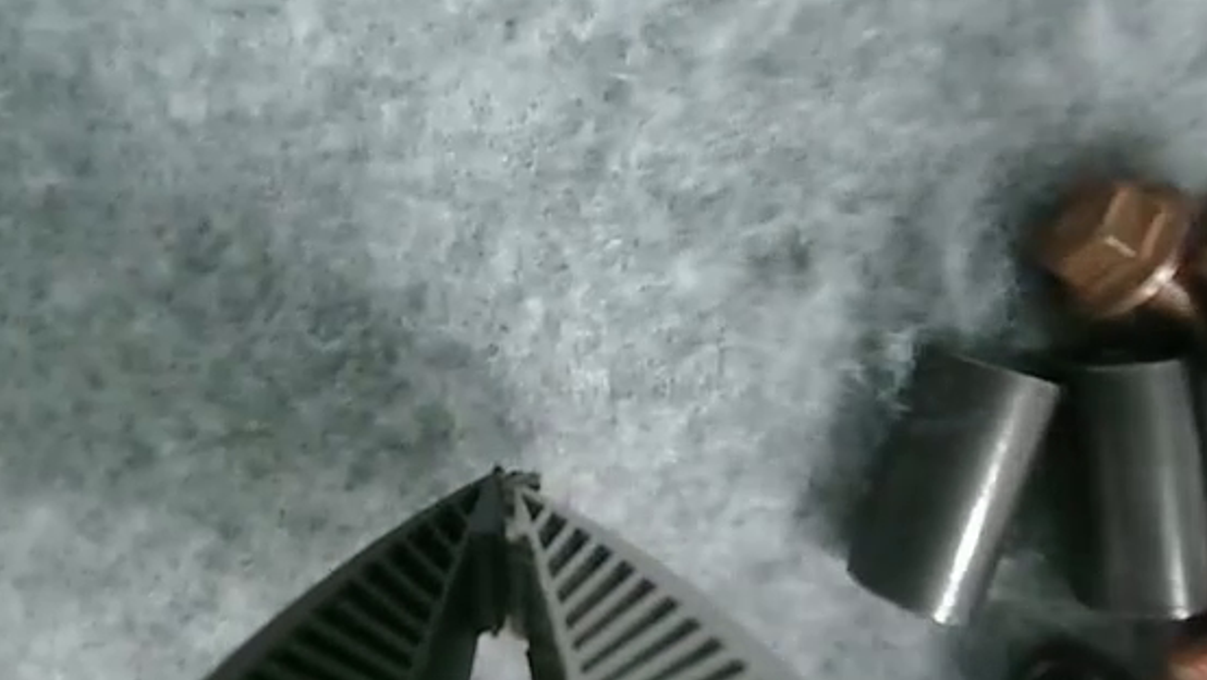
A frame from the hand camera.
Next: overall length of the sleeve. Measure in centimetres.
~3.3 cm.
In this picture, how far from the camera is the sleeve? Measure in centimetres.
~12.6 cm.
